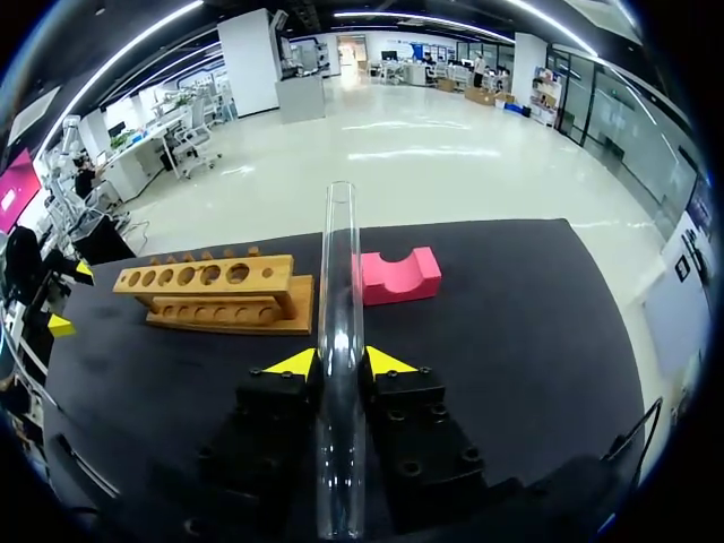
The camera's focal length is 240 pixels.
> Where along the depth axis is the spot at (x=494, y=306), counting from the camera in millimetres? A rough figure will do. Digits only.
238
> The rack at (x=215, y=293): less than 100 mm from camera?
No
> Pick the farther one: the spot at (x=292, y=109) or the spot at (x=248, y=259).
spot at (x=292, y=109)
